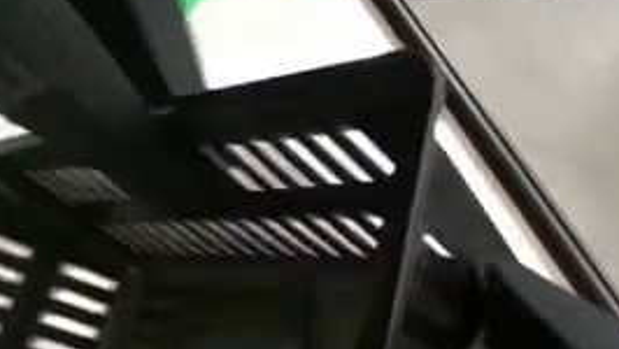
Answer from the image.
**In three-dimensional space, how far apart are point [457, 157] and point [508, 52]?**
1.908 m.

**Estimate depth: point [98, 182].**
0.169 m.

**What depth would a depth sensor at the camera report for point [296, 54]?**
0.585 m.

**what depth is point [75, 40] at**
0.121 m.

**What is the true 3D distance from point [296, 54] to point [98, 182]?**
0.428 m.

